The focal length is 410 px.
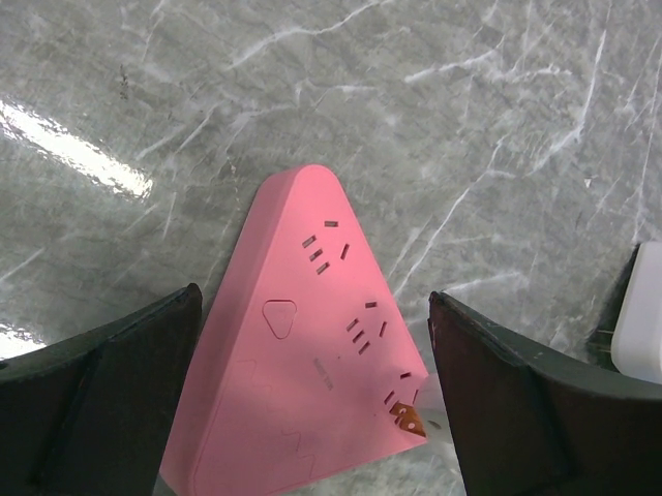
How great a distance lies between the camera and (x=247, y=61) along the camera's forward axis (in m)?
0.184

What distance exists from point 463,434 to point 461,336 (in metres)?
0.026

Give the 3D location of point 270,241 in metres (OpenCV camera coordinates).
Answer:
(-0.022, -0.004, 0.154)

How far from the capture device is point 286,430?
0.151 metres

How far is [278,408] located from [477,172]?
0.194 metres

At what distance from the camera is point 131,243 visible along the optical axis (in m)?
0.163

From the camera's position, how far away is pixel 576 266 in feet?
1.055

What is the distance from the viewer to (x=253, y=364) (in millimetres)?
145

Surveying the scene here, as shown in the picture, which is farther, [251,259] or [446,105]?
[446,105]

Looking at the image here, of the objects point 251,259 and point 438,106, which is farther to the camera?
point 438,106

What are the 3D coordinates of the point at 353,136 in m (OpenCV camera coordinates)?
(0.012, -0.060, 0.213)

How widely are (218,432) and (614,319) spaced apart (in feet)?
1.190

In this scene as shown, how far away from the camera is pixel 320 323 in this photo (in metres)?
0.165

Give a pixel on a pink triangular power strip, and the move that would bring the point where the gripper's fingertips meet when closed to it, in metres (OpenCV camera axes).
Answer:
(295, 355), offset (-0.007, 0.023, 0.007)

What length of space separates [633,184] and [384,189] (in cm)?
28.4

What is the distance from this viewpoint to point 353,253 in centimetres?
17.7

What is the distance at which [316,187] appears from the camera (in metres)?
0.166

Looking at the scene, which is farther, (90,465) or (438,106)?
(438,106)
